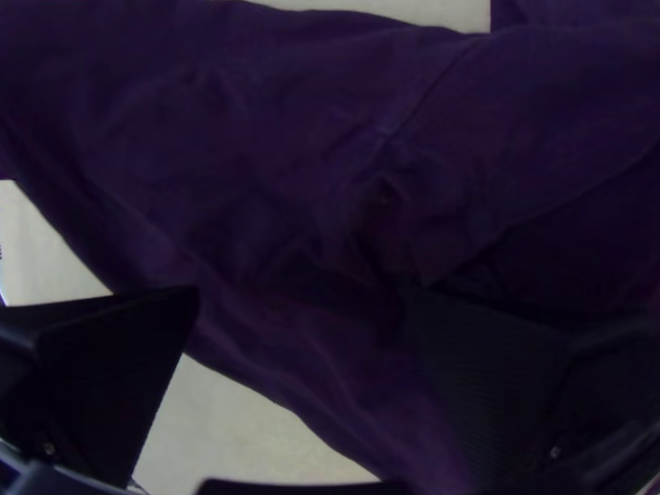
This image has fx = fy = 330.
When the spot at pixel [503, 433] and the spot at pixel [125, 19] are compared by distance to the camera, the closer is the spot at pixel [503, 433].
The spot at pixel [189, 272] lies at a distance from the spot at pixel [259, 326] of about 0.043m.
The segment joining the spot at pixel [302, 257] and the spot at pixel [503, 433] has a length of 0.095m.
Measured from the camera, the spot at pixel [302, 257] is 0.129m away.
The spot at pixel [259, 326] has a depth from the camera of 0.141m.
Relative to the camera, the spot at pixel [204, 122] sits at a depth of 0.137m.
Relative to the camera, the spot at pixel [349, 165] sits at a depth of 0.117m.
